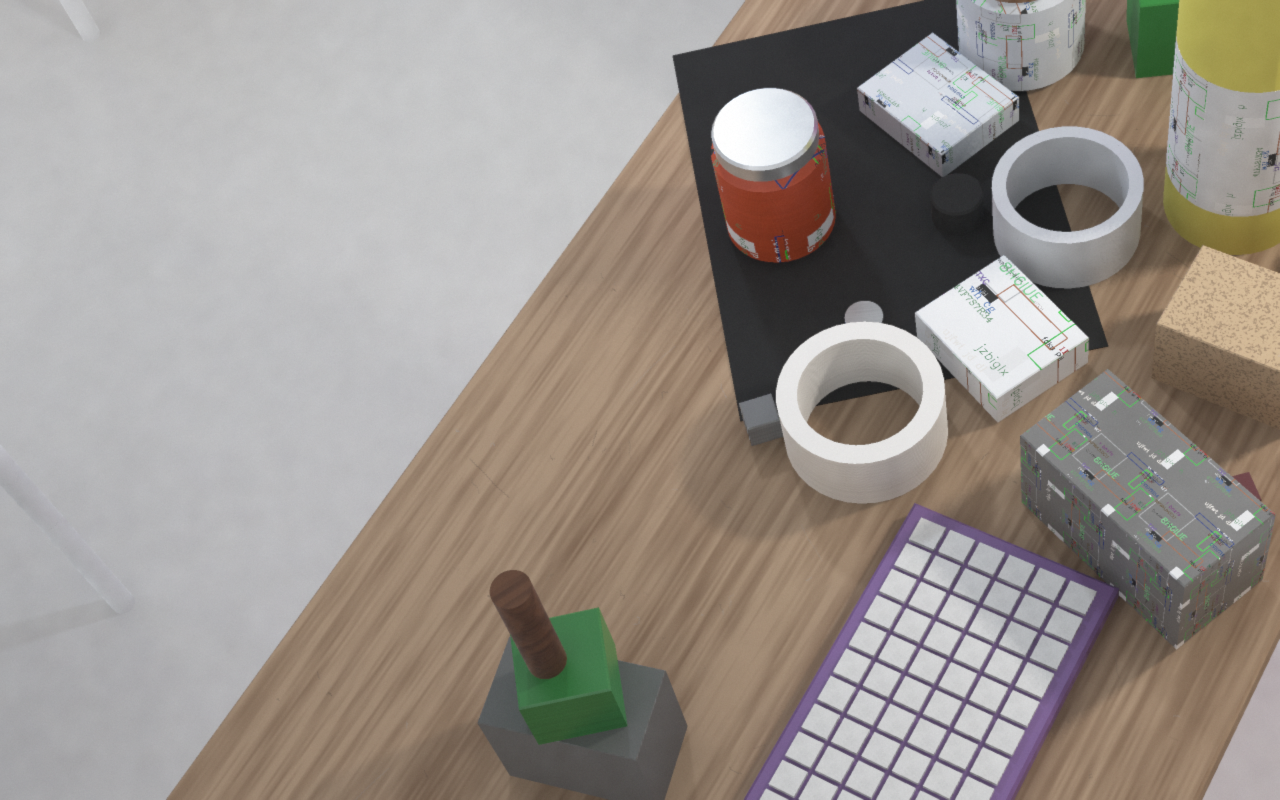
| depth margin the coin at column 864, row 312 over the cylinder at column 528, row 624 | 0.29 m. |
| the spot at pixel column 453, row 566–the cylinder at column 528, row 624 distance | 0.26 m. |
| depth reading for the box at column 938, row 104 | 1.30 m. |
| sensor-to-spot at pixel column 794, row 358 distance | 1.18 m. |
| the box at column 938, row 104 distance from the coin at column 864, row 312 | 0.16 m. |
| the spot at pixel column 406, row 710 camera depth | 1.15 m. |
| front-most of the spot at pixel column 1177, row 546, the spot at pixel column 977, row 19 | The spot at pixel column 1177, row 546. |
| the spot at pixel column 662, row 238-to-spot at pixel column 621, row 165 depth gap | 1.26 m. |
